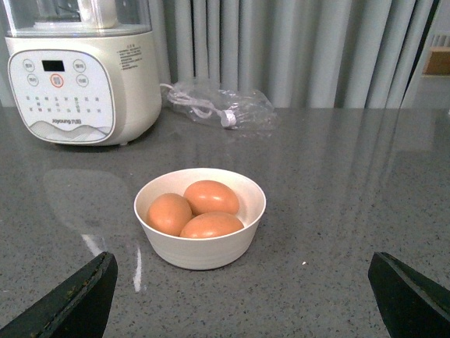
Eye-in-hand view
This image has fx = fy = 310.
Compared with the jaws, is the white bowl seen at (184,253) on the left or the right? Left.
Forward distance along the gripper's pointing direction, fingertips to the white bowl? 11.0 cm.
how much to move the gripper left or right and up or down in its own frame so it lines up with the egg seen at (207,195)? 1.3 cm to the left / 8.3 cm down.
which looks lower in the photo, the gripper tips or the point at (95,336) The point at (95,336).
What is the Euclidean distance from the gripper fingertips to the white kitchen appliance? 39.3 cm.
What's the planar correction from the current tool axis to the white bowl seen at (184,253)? 3.0 cm to the left / 9.3 cm down.
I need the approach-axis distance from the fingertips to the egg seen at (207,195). 18.0 cm.
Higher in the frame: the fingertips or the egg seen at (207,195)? The egg seen at (207,195).
